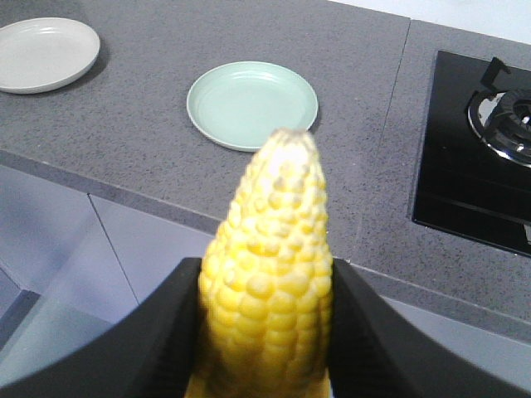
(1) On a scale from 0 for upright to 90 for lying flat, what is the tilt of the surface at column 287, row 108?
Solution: around 84°
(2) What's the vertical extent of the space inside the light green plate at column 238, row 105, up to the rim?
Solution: around 2 cm
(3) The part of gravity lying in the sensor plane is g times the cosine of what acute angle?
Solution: around 53°
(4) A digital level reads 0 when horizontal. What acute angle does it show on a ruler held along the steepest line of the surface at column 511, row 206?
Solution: around 1°
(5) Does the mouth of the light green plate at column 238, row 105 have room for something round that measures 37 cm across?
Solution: nope
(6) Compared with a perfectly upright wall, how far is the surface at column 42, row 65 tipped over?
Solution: around 89°
